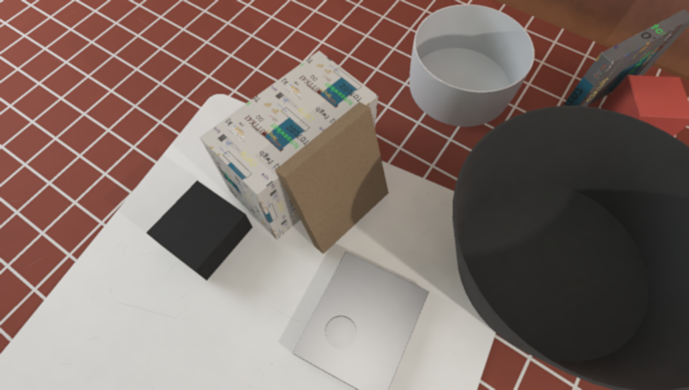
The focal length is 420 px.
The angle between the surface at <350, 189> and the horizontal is 73°.
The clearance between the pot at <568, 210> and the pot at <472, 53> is 60 millimeters.
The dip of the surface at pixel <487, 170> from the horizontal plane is 75°.
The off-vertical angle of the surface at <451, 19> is 1°.
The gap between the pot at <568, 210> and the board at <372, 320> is 32 millimeters.
